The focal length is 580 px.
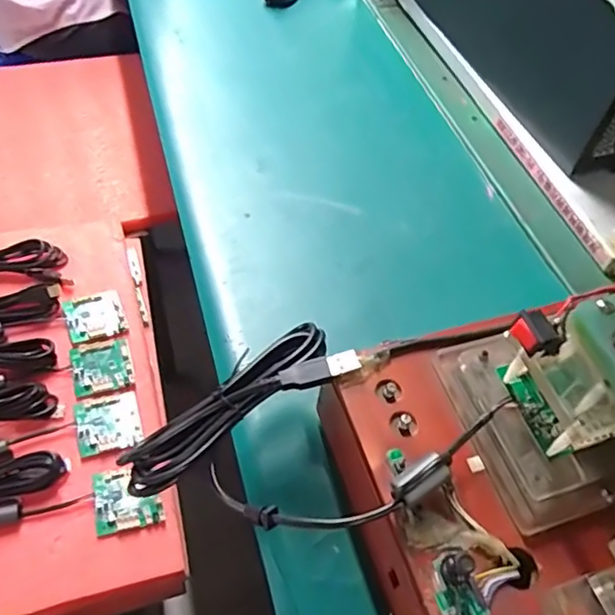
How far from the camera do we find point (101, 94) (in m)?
1.087

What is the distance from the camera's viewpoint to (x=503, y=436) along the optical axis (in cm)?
31.5

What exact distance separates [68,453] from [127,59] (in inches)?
33.14

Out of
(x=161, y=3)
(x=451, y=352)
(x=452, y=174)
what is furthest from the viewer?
(x=161, y=3)

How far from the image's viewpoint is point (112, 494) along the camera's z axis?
1.764 feet

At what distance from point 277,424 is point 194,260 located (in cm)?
16.6

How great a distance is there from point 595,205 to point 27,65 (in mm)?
1026

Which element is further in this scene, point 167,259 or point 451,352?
point 167,259

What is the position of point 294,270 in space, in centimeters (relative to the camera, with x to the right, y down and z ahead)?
(-1.2, -3.2, 50.8)

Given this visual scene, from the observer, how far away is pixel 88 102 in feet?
3.549

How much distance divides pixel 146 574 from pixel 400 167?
0.451 m

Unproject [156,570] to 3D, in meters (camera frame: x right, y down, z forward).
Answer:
(-0.133, 0.231, 0.511)

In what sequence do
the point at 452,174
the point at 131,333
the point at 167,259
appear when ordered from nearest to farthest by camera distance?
1. the point at 452,174
2. the point at 131,333
3. the point at 167,259

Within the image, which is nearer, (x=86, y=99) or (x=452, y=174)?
(x=452, y=174)

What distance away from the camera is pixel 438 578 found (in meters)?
0.287

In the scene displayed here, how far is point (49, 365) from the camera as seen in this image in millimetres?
598

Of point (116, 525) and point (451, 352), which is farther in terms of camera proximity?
point (116, 525)

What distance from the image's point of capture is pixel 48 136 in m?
1.005

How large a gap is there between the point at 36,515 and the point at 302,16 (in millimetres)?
687

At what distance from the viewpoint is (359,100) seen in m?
0.682

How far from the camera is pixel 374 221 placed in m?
0.543

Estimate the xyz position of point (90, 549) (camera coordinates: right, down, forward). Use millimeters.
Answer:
(-192, 214, 512)
